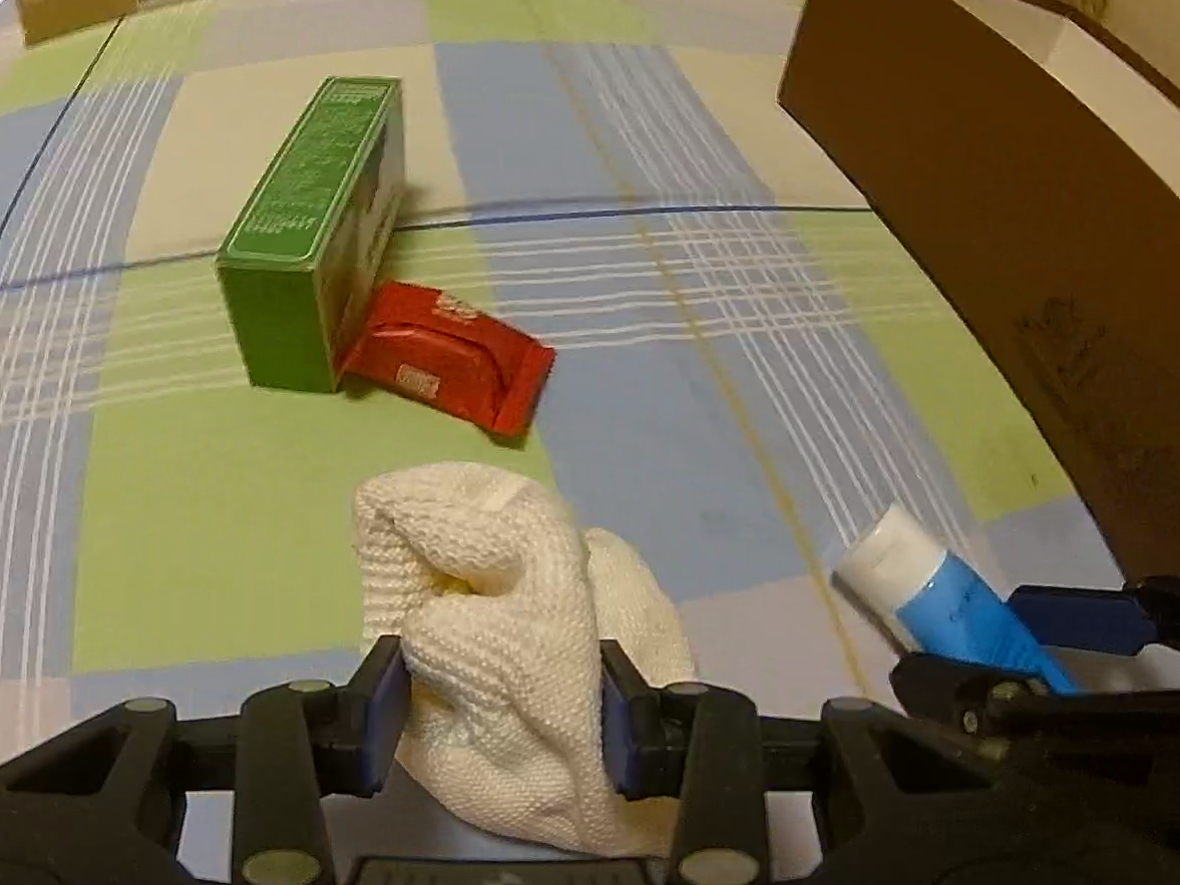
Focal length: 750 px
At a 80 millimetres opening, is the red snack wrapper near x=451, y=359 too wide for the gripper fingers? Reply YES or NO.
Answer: NO
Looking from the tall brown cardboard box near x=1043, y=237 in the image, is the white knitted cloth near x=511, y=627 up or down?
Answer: down
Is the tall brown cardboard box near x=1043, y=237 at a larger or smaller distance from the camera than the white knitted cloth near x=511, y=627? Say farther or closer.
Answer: farther
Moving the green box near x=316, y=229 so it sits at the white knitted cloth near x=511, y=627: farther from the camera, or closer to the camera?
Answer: closer
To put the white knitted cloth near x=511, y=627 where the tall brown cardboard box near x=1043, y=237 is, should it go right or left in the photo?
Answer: right
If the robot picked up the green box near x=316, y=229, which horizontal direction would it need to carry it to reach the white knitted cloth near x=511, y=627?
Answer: right
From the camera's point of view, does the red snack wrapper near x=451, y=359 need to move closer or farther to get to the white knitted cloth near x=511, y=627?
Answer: closer
